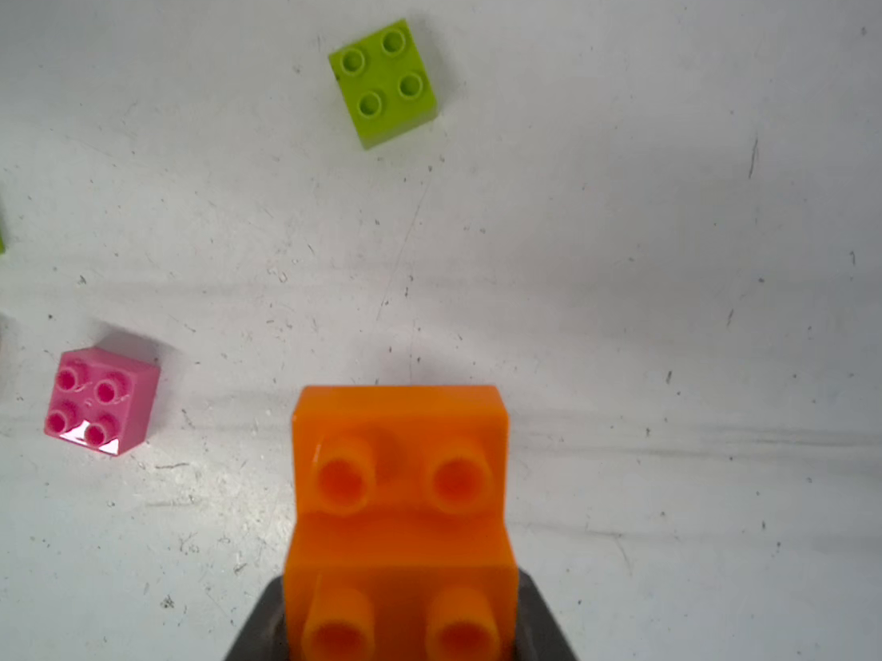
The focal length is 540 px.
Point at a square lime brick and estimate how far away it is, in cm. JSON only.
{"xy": [379, 66], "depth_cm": 20.2}
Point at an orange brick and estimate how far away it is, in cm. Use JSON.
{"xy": [399, 565], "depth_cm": 7.2}
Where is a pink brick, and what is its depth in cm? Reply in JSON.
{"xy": [107, 385], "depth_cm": 20.7}
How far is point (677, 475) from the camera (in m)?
0.215
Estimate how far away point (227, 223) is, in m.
0.225
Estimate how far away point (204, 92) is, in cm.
22.5
